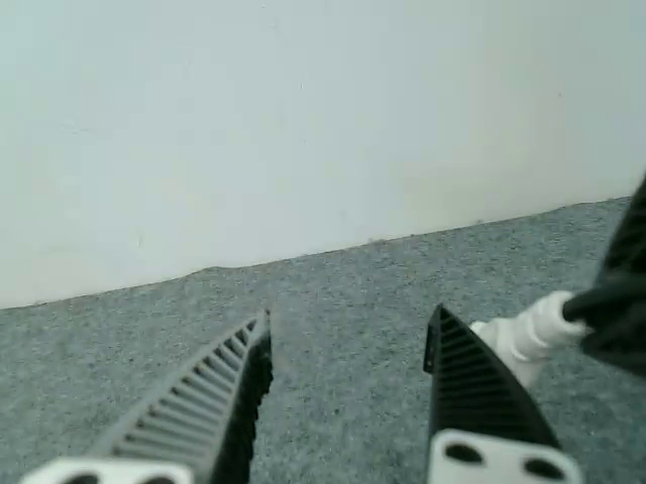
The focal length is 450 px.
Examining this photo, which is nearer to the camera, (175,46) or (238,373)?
(238,373)

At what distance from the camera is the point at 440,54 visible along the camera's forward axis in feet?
1.326

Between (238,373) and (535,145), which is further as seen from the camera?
(535,145)

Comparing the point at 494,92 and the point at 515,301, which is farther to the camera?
the point at 494,92

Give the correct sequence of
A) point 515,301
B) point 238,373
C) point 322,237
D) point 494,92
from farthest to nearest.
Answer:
point 322,237, point 494,92, point 515,301, point 238,373

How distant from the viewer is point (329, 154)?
0.441 meters

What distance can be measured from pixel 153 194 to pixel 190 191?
0.035 meters

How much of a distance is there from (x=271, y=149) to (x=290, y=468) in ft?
0.908

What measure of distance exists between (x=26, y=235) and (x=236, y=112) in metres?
0.246

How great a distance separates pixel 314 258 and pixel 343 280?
5.8 centimetres

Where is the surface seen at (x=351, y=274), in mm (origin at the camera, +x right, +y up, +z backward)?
(29, -31, -442)

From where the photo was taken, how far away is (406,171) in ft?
1.491

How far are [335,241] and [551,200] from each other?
0.757 ft

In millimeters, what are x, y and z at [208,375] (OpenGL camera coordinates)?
(-25, -29, -99)

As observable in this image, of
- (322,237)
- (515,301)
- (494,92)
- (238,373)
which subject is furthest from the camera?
(322,237)

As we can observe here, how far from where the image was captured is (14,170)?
1.383ft

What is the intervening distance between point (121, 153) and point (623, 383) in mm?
437

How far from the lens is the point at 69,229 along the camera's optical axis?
1.493 ft

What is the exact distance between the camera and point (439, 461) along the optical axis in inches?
2.84

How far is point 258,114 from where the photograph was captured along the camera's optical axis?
1.370 ft

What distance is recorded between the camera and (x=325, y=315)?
396 millimetres

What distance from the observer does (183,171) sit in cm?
43.7

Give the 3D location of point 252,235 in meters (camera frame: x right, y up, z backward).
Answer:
(-0.072, 0.008, -0.477)
